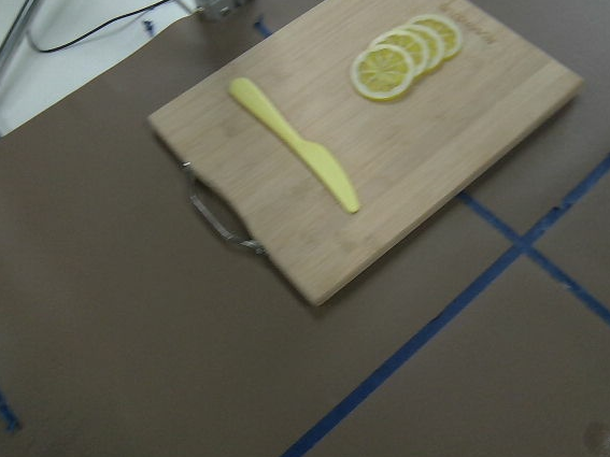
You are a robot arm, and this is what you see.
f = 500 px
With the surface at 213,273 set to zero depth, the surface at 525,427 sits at -60 mm.
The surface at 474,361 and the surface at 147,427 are 247 mm apart.
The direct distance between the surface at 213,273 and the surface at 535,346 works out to 258 mm.
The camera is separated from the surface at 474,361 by 375 mm.
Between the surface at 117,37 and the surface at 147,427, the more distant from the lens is the surface at 117,37.
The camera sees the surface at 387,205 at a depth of 413 mm.
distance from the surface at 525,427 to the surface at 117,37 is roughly 632 mm
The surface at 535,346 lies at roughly 377 mm from the camera.
